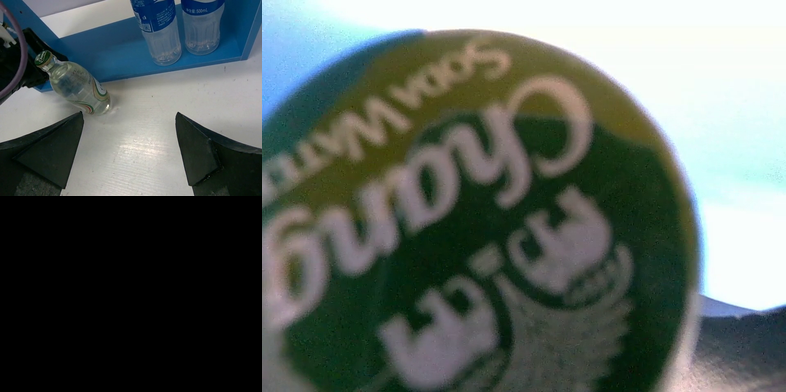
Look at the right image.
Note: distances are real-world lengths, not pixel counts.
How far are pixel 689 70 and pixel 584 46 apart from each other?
0.267ft

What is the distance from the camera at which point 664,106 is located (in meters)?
0.225

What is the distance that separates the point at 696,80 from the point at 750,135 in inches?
2.15

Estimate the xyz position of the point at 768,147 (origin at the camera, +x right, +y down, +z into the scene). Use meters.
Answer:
(0.169, -0.035, 0.218)

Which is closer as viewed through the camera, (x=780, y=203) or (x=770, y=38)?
(x=780, y=203)

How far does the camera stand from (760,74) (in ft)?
0.785

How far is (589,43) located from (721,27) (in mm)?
111

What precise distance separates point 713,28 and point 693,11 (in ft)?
0.072

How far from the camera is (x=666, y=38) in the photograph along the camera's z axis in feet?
0.816

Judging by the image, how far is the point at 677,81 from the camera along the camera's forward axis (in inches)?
9.20

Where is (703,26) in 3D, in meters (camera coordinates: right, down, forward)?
(0.145, -0.138, 0.255)

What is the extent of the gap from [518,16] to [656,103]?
0.125m

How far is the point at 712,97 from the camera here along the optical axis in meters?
0.230

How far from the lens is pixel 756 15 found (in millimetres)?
259

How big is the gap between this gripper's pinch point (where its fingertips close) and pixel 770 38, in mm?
270

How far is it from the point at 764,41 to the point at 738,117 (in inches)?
3.23

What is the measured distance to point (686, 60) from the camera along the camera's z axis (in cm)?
24.2

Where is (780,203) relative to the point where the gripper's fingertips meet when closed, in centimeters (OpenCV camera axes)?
(17.3, -1.4, 5.6)

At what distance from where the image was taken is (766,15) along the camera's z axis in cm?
25.9

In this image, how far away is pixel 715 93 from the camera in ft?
0.758

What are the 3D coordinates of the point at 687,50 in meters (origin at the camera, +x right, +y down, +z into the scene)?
(0.128, -0.115, 0.246)
